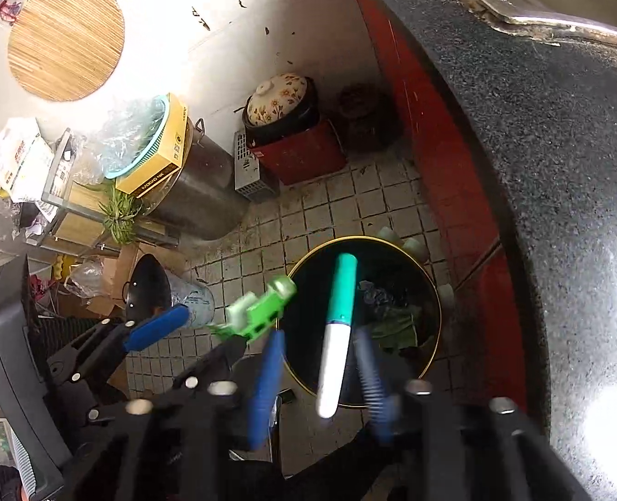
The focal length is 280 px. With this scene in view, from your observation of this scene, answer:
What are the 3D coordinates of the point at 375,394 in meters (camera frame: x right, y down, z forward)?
(0.020, 0.044, 0.076)

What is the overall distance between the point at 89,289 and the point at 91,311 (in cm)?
24.5

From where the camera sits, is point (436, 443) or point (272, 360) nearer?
point (436, 443)

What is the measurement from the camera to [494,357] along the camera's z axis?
0.29 metres

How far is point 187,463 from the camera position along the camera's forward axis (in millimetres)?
46

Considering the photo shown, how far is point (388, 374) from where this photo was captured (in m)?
0.08

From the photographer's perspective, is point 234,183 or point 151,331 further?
point 234,183

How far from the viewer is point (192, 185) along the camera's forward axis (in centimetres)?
88.7

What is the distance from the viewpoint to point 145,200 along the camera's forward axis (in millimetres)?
854

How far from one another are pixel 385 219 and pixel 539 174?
845mm

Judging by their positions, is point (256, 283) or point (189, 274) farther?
point (189, 274)

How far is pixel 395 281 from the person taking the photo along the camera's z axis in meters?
0.55

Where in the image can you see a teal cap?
(343, 291)

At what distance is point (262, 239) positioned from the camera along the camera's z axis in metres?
1.09

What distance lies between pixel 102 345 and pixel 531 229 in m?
0.26

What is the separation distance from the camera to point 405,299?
533 millimetres

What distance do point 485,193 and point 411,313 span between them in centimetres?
44.4

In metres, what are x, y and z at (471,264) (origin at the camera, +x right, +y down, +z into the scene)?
(0.247, 0.019, 0.377)
